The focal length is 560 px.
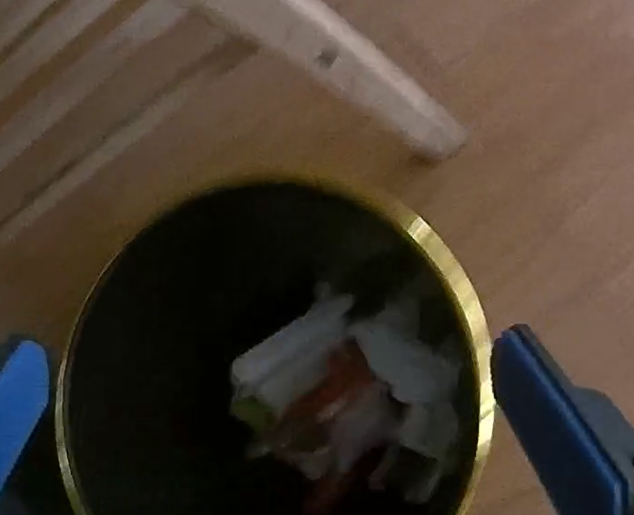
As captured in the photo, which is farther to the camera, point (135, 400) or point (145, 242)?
point (135, 400)

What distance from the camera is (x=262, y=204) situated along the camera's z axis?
1.073 feet

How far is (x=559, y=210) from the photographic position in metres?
0.51

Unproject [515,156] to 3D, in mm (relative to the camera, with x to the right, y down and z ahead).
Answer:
(206, -99, 545)

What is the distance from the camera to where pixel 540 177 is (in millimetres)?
529

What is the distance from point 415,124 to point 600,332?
0.26 m

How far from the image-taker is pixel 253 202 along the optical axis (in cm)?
32.3

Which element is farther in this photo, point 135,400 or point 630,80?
point 630,80

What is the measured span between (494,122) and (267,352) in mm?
337

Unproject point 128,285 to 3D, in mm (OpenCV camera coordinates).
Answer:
(-115, 19, 331)

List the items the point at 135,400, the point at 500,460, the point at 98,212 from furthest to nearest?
the point at 98,212, the point at 500,460, the point at 135,400

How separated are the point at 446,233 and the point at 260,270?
8.77 inches

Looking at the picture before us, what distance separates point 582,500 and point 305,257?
0.34 metres

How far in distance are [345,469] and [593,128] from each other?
1.328 ft

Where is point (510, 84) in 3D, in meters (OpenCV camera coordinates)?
(0.215, -0.182, 0.564)

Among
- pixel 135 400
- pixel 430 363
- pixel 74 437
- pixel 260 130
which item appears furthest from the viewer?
pixel 260 130

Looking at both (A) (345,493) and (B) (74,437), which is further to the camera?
(A) (345,493)

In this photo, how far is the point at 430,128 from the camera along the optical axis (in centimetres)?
51.0

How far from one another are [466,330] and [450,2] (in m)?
0.50

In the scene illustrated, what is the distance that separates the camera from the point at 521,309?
507mm

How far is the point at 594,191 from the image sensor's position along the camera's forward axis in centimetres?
50.3

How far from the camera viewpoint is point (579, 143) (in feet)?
1.70

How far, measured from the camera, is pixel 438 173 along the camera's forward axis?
57.3 cm
